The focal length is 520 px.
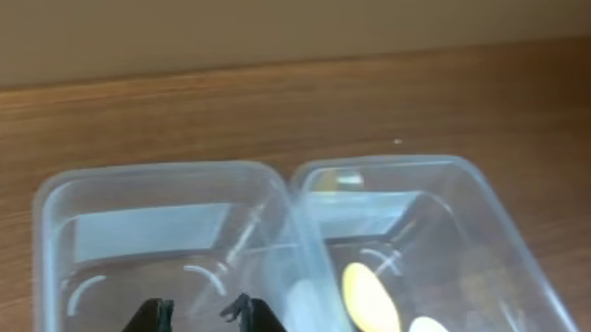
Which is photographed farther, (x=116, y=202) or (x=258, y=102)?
(x=258, y=102)

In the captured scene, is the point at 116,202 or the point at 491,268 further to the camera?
the point at 491,268

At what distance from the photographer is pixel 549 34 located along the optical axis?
0.685m

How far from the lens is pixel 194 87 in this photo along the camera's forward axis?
1.463 ft

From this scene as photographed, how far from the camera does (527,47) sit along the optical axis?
2.194ft

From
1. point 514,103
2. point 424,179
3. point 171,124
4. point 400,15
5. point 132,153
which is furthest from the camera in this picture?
point 514,103

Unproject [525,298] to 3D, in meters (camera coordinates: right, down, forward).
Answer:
(0.134, 0.078, 0.339)

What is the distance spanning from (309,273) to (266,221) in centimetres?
4.4

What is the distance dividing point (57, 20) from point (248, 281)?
0.228 metres

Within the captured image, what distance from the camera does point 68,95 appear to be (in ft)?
1.290

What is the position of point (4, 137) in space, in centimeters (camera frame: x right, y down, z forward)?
(-21.3, -2.0, 35.3)

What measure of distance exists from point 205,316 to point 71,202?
12.6 cm

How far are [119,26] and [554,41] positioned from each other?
1.820ft

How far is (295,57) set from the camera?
1.654ft

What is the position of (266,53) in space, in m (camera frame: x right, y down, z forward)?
(-0.028, -0.104, 0.481)

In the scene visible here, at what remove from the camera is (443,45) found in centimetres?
60.4

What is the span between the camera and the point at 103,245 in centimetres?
30.5

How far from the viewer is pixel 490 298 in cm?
35.9

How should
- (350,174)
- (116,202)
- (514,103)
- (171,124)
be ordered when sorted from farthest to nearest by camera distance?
(514,103) > (171,124) > (350,174) > (116,202)

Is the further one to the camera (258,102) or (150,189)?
(258,102)

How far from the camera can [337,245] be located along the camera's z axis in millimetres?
397

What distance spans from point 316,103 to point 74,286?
10.51 inches

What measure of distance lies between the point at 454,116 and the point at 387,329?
0.258 m
